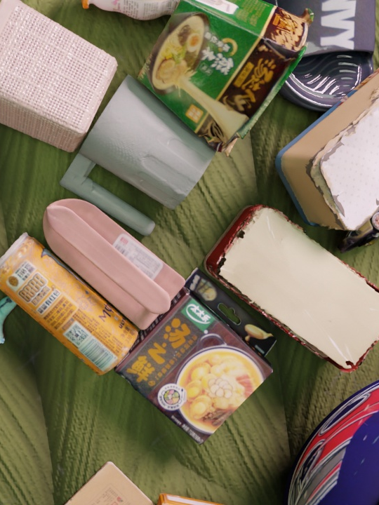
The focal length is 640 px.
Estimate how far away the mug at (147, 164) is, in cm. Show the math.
Edge pixels: (171, 111), (104, 212)
Actual size across the view ~ 11.3 cm
Apparent size = sqrt((171 - 104)**2 + (212 - 111)**2) = 121 px
Distance = focal length * actual size / apparent size = 640 * 11.3 / 121 = 59.8 cm
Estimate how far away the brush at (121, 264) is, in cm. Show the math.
Edge pixels: (46, 208), (168, 310)
Actual size across the view ~ 14.9 cm
Apparent size = sqrt((168 - 46)**2 + (310 - 208)**2) = 159 px
Distance = focal length * actual size / apparent size = 640 * 14.9 / 159 = 60.0 cm
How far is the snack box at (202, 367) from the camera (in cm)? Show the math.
Edge pixels: (224, 294), (139, 392)
Actual size across the view ~ 12.6 cm
Apparent size = sqrt((224 - 139)**2 + (392 - 294)**2) = 130 px
Distance = focal length * actual size / apparent size = 640 * 12.6 / 130 = 62.0 cm
